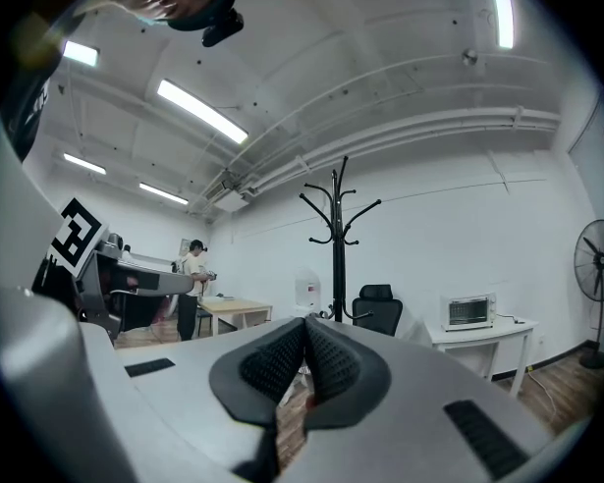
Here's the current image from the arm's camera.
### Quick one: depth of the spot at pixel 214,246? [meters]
4.543

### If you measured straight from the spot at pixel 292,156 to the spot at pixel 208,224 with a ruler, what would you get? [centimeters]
408.1

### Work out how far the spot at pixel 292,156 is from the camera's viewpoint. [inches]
107.0

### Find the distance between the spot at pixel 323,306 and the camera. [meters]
1.894

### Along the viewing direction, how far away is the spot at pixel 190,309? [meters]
1.989

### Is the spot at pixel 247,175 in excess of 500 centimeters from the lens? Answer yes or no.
No.

